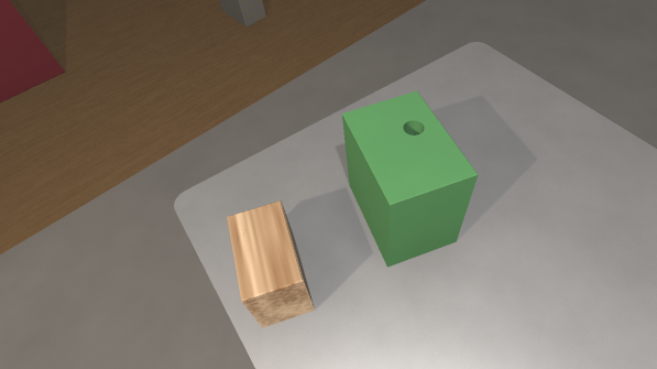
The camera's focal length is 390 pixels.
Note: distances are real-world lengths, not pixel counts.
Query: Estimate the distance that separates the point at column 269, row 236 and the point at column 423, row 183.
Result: 0.09 metres
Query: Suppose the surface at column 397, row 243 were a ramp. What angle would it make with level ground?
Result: 90 deg
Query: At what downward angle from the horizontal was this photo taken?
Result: 52 deg
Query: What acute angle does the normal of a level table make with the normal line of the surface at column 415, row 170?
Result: 0 deg
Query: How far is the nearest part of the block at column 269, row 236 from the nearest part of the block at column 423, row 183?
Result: 0.05 metres
